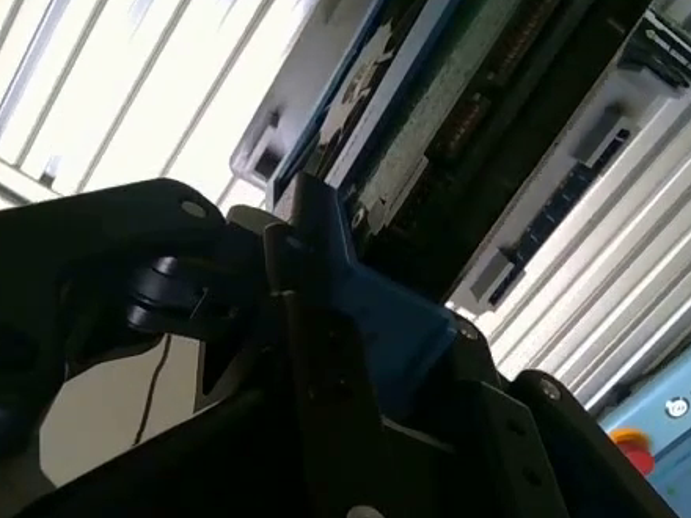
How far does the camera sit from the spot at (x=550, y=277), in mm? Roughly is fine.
437 millimeters
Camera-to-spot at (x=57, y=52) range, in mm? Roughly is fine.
361 millimeters
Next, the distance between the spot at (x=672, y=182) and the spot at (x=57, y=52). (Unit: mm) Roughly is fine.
399 millimeters
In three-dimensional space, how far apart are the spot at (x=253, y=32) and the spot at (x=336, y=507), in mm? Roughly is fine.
343 millimeters
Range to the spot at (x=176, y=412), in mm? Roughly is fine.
461 millimeters
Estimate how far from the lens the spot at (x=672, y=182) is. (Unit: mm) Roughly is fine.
416 millimeters
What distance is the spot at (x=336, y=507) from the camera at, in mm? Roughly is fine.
65 millimeters
